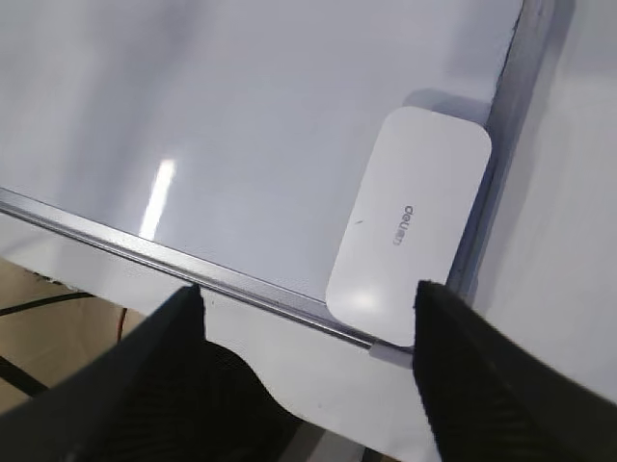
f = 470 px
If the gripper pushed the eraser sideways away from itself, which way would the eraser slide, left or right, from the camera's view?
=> Right.
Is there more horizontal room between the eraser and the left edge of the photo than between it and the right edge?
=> Yes.
